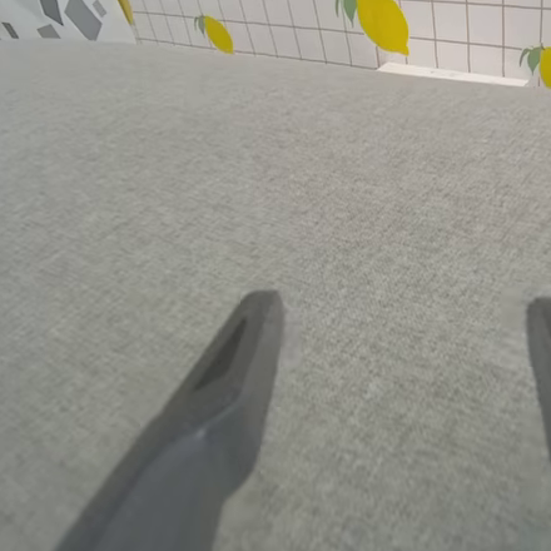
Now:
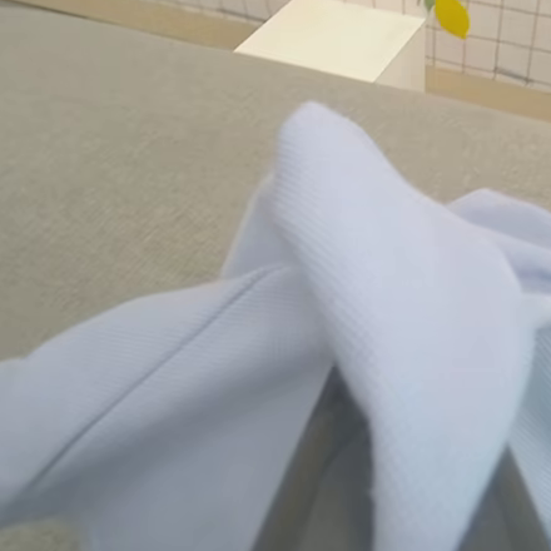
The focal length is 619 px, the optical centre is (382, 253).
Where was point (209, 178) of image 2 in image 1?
[197, 174]
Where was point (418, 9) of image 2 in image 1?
[520, 69]
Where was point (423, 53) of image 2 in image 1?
hidden
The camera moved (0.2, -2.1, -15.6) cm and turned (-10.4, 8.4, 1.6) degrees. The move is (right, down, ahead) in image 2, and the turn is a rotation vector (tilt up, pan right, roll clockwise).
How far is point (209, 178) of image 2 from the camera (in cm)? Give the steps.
Same point in image 1: (197, 174)
Lens distortion: small
With the camera's turn undone = (197, 174) rotated by (10.4, -8.4, -1.6) degrees = (78, 54)
Parallax in x = 78 - 209 = -131 px
Pixels from centre = 78 - 382 = -304 px
Depth = (focal length * move right - pixels from centre * move ahead) / parallax = (619 * 0.2 - (-304) * (-15.6)) / (-131) = (123.8 - 4742.4) / (-131) = -4618.6 / (-131) = 35.3 cm
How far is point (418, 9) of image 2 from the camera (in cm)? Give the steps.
Same point in image 1: (520, 69)
Lens distortion: small
With the camera's turn undone = (520, 69) rotated by (10.4, -8.4, -1.6) degrees = (427, -59)
Parallax in y = -59 - 9 = -68 px
Pixels from centre = -59 - 253 = -312 px
Depth = (focal length * move down - pixels from centre * move ahead) / parallax = (619 * (-2.1) - (-312) * (-15.6)) / (-68) = (-1299.9 - 4867.2) / (-68) = -6167.1 / (-68) = 90.7 cm
